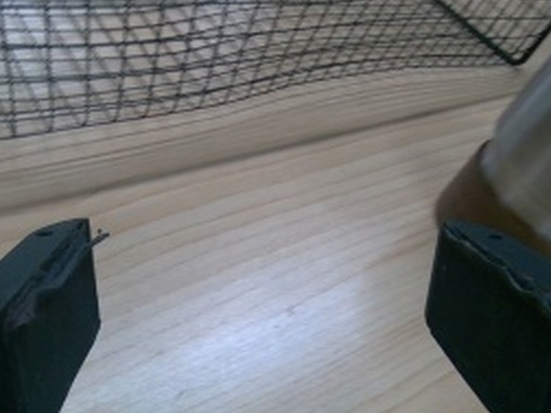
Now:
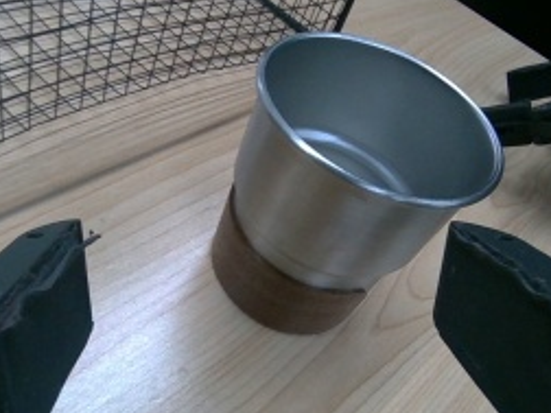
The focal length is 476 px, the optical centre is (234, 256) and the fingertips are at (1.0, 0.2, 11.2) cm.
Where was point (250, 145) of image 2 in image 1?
[543, 96]
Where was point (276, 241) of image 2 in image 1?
[537, 191]
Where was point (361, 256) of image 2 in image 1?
out of view
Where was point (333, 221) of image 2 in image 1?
out of view
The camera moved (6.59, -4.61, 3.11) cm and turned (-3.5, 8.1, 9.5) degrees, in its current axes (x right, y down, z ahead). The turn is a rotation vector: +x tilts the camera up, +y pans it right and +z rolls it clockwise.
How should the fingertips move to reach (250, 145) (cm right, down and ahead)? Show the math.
Same point in image 1: (543, 96)
Lens distortion: small
Corrected for the turn = (543, 96) rotated by (3.5, -8.1, -9.5) degrees = (431, 35)
Shift in x = 431 - 250 = 181 px
Pixels from centre = 431 - 234 = 197 px
Depth = (focal length * move right - pixels from centre * move ahead) / shift = (476 * 6.59 - 197 * 3.11) / 181 = (3136.84 - 612.67) / 181 = 2524.17 / 181 = 13.9 cm
Right of the camera = (x - centre x) * depth / focal length = (250 - 234) * 13.9 / 476 = 0.5 cm
Down from the camera = (y - centre y) * depth / focal length = (145 - 256) * 13.9 / 476 = -3.2 cm
From the fingertips = (right, down, depth) - fingertips = (0.5, -3.2, 13.9) - (1.0, 0.2, 11.2) = (-0.5, -3.4, 2.7) cm
Would the fingertips close on that exact spot? no
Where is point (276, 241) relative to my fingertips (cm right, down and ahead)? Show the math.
Same point in image 1: (537, 191)
Lens distortion: small
Corrected for the turn = (537, 191) rotated by (3.5, -8.1, -9.5) degrees = (437, 126)
Shift in x = 437 - 276 = 161 px
Pixels from centre = 437 - 234 = 203 px
Depth = (focal length * move right - pixels from centre * move ahead) / shift = (476 * 6.59 - 203 * 3.11) / 161 = (3136.84 - 631.33) / 161 = 2505.51 / 161 = 15.6 cm
Right of the camera = (x - centre x) * depth / focal length = (276 - 234) * 15.6 / 476 = 1.4 cm
Down from the camera = (y - centre y) * depth / focal length = (241 - 256) * 15.6 / 476 = -0.5 cm
From the fingertips = (right, down, depth) - fingertips = (1.4, -0.5, 15.6) - (1.0, 0.2, 11.2) = (0.4, -0.7, 4.4) cm
Would the fingertips close on that exact spot? no
